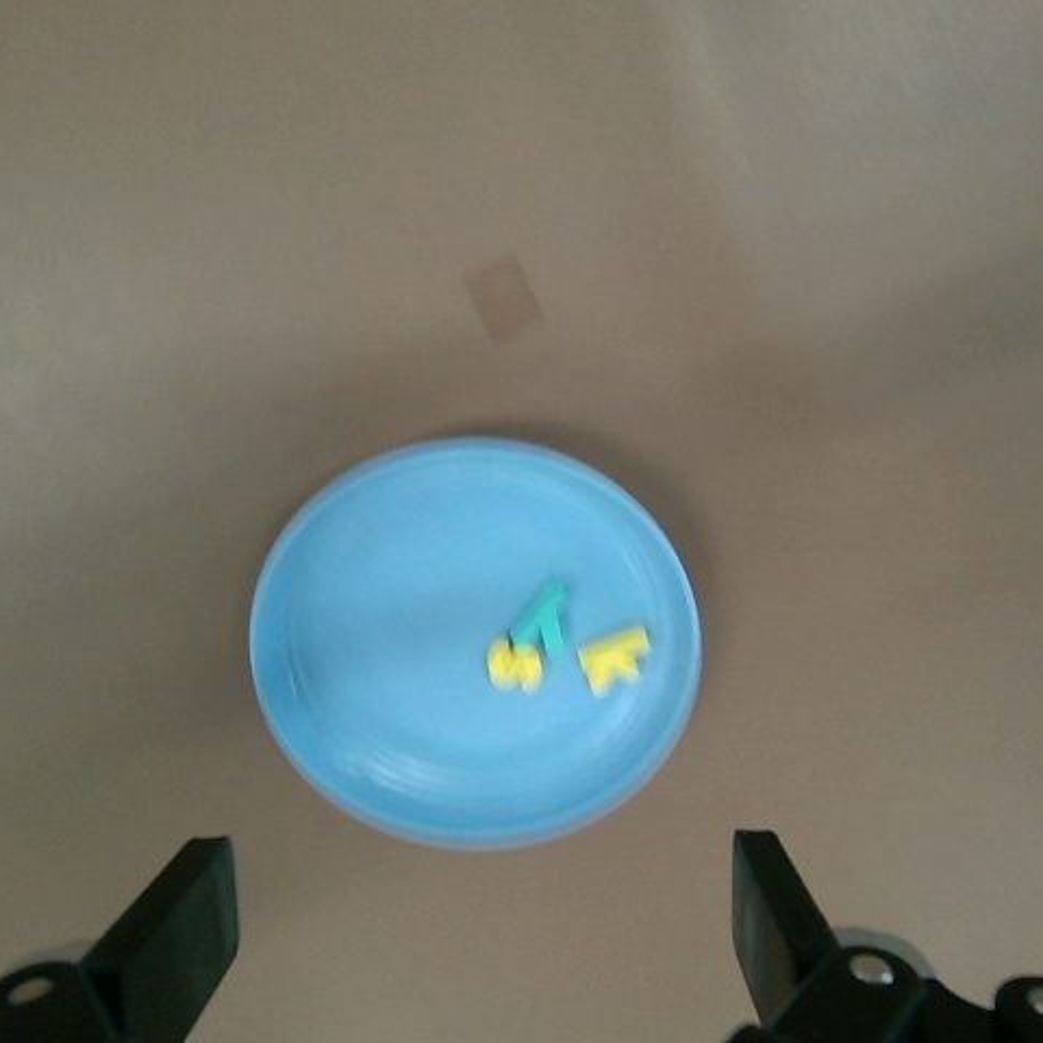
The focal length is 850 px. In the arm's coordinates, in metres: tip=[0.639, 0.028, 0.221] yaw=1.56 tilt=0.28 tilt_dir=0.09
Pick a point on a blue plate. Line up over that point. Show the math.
Blue plate: pixel (394, 631)
Spot straight below the gripper: (501, 498)
Gap right in the picture ≈ -0.050 m
Gap up in the picture ≈ -0.063 m
Picture right, in the arm's axes = (cos(yaw), sin(yaw)) = (cos(1.56), sin(1.56)) = (0.011, 1.000)
Picture up, in the arm's axes = (-sin(yaw), cos(yaw)) = (-1.000, 0.011)
Move = gap right × picture right + gap up × picture up = -0.050 × (0.011, 1.000) + (-0.063) × (-1.000, 0.011) = (0.062, -0.051) m
New position = tip + move = (0.639, 0.028) + (0.062, -0.051) = (0.701, -0.023) m
Length of the move = √(0.062² + (-0.051)²) = 0.080 m
Lined up before the move (within 0.02 m)? 0.080 ≥ 0.02, so no
